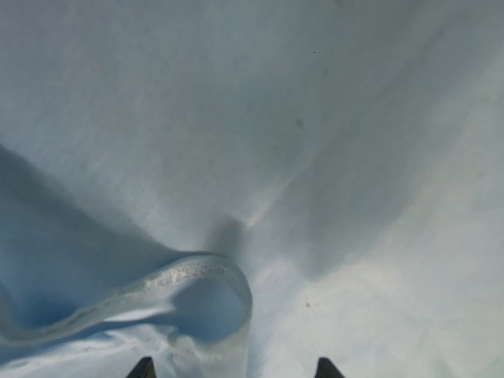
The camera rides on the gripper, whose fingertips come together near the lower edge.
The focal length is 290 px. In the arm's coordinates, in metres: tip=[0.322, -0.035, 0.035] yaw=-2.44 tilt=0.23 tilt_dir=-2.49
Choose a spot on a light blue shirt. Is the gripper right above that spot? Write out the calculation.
Light blue shirt: at (409, 119)
Spot straight below the gripper: (215, 301)
Gap right in the picture ≈ 0.070 m
Gap up in the picture ≈ 0.067 m
Picture right, in the arm's axes = (cos(yaw), sin(yaw)) = (cos(-2.44), sin(-2.44)) = (-0.764, -0.645)
Picture up, in the arm's axes = (-sin(yaw), cos(yaw)) = (0.645, -0.764)
Move = gap right × picture right + gap up × picture up = 0.070 × (-0.764, -0.645) + 0.067 × (0.645, -0.764) = (-0.010, -0.096) m
Target = tip + move = (0.322, -0.035) + (-0.010, -0.096) = (0.312, -0.131) m
Distance to move = √((-0.010)² + (-0.096)²) = 0.097 m
Lined up (within 0.02 m)? 0.097 ≥ 0.02, so no
